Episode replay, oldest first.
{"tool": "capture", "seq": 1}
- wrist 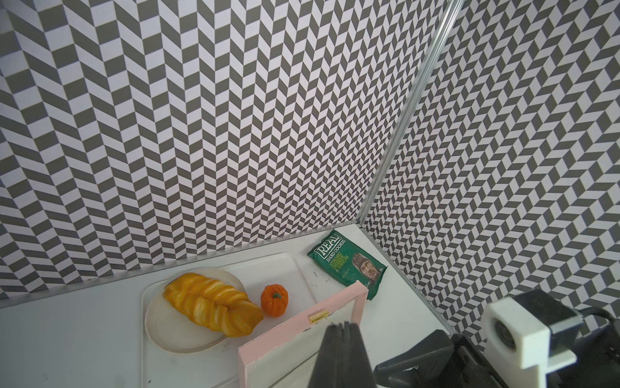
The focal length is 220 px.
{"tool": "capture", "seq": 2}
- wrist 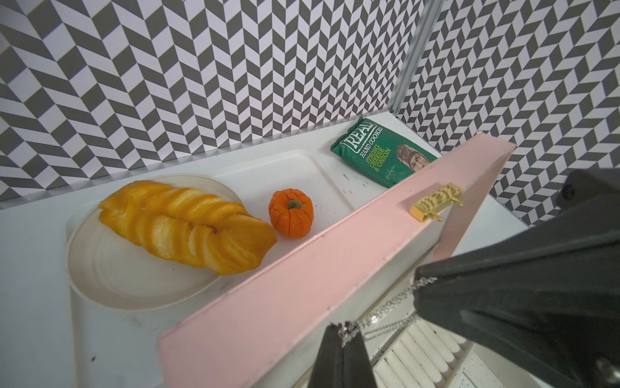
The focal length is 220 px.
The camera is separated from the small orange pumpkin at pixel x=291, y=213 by 12.9 inches.
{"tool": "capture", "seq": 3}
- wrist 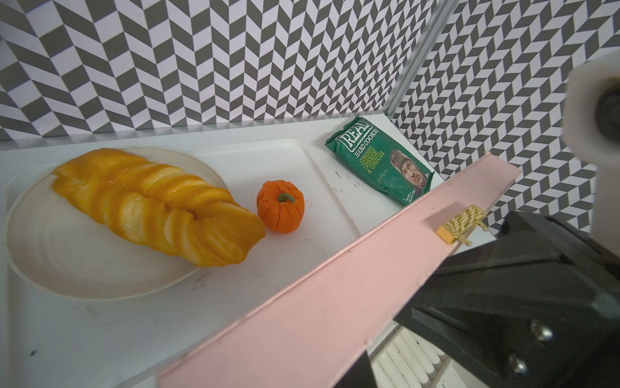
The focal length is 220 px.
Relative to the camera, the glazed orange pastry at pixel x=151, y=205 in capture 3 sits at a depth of 9.3 inches.
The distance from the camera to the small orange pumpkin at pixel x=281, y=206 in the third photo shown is 12.2 inches.
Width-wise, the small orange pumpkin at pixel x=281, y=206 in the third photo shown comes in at 2.8 inches.
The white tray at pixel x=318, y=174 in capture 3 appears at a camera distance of 17.4 inches.
